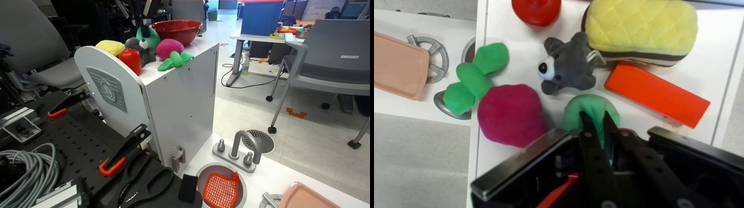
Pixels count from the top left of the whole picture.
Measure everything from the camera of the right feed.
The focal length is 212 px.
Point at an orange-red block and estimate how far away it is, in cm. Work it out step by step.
Location: (657, 94)
Opposite edges: (611, 72), (702, 115)
Span in pixels = √((702 − 611)² + (115 − 72)²) = 101 px
Actual span ≈ 9.2 cm
Distance = focal length × actual span / span in pixels = 212 × 9.2 / 101 = 19.3 cm
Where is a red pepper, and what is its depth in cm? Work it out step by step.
Location: (537, 10)
Opposite edges: (515, 14), (559, 14)
Span in pixels = 559 − 515 = 44 px
Actual span ≈ 3.5 cm
Distance = focal length × actual span / span in pixels = 212 × 3.5 / 44 = 16.9 cm
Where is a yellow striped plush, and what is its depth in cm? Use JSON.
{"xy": [641, 27], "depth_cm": 15.6}
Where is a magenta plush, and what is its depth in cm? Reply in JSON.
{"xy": [513, 115], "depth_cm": 18.3}
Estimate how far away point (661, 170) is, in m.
0.091
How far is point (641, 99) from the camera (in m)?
0.198
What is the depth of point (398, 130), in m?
1.159
